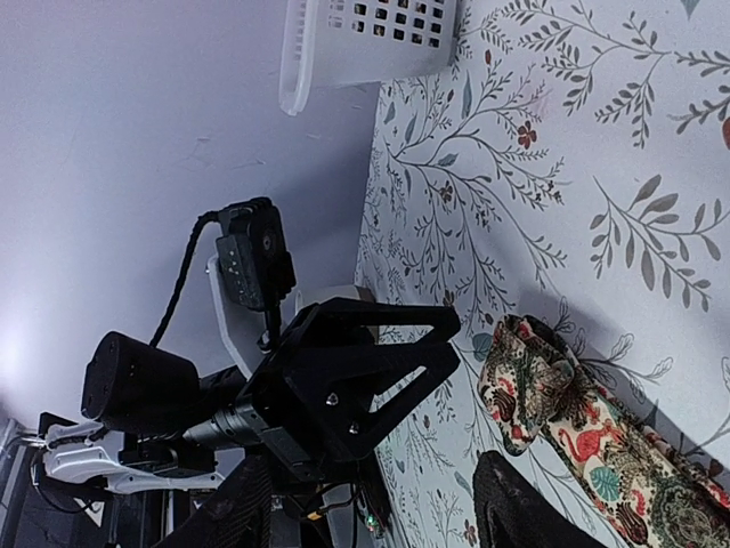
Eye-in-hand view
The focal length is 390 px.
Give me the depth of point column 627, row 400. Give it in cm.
Approx. 11.8 cm.
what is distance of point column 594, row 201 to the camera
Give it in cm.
Approx. 13.6 cm.
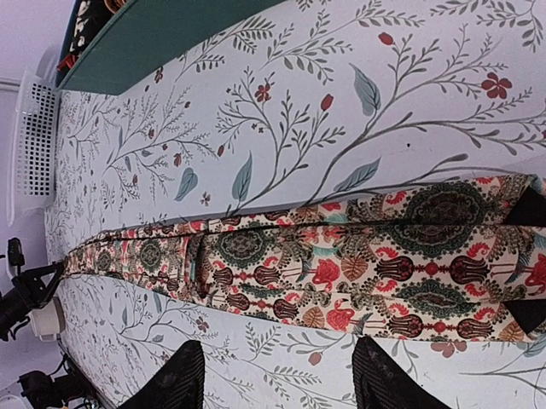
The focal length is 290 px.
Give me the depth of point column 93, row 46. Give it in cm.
Approx. 17.5 cm.
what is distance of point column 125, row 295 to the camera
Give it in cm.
Approx. 29.8 cm.
